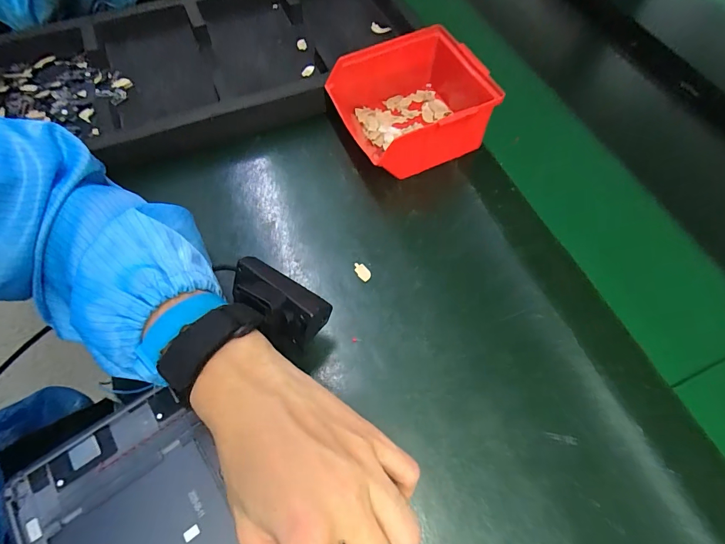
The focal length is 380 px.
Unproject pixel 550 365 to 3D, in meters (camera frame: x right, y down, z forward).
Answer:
(0.150, 0.074, 0.303)

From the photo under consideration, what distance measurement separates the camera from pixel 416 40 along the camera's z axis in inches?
15.16

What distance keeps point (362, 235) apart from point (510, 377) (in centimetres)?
17.6

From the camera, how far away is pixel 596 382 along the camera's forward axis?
0.969ft

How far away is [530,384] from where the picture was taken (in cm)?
29.9

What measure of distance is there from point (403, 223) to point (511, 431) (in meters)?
0.199

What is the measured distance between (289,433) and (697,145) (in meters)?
0.661

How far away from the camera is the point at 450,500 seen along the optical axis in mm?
260

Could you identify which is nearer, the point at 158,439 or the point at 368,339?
the point at 158,439

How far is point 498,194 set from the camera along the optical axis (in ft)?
1.221

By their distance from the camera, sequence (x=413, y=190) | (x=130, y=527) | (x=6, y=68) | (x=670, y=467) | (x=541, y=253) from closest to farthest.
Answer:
(x=130, y=527), (x=670, y=467), (x=541, y=253), (x=413, y=190), (x=6, y=68)

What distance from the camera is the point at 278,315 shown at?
0.803 ft

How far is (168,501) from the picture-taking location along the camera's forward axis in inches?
9.33

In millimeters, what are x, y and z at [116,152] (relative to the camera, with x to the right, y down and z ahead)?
(-236, -115, 365)

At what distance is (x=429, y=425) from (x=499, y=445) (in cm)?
5.2

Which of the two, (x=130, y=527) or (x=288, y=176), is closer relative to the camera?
(x=130, y=527)

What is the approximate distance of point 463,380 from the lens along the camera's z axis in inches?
11.83

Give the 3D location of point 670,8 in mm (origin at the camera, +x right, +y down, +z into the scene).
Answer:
(611, -523, 755)

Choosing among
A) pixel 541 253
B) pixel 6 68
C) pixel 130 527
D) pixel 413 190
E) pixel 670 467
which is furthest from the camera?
pixel 6 68

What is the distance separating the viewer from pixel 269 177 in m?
0.388

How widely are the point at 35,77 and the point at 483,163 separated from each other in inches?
19.75

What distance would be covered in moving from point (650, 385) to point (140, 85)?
0.575m

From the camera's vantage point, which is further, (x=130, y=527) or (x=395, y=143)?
(x=395, y=143)
